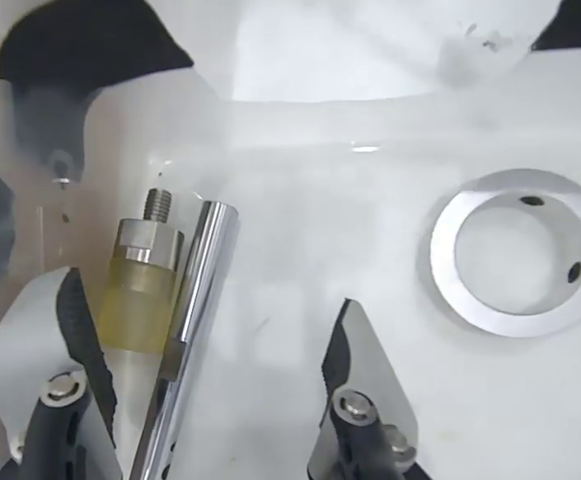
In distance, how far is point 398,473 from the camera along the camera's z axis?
0.077 metres

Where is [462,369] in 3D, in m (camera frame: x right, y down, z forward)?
(0.056, 0.042, 0.136)

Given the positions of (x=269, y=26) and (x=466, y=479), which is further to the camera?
(x=269, y=26)

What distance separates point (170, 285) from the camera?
14.0cm

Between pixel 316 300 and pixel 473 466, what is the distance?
0.074m

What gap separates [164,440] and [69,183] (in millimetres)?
96

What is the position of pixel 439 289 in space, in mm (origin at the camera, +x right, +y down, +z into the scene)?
(45, 15, 130)

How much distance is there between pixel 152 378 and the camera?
14.3 centimetres

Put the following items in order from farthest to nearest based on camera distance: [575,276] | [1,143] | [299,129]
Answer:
[299,129]
[575,276]
[1,143]

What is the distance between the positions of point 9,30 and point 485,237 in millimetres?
145

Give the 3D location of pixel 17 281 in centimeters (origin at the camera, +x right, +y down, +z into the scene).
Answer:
(-7.6, 1.0, 9.9)

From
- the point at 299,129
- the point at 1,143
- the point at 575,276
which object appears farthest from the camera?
the point at 299,129

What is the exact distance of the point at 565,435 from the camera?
130 millimetres

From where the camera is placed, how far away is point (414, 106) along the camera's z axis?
153mm

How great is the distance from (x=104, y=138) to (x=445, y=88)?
4.73 inches

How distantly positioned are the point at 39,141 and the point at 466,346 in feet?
0.484

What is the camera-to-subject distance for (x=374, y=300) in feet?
0.466

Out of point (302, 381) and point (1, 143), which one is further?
point (302, 381)

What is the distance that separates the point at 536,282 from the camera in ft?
0.443

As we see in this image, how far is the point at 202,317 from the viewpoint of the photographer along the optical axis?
0.138 m

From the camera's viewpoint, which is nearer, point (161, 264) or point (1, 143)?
point (1, 143)

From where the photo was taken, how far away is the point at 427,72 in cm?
15.5

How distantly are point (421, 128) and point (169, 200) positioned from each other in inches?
3.64
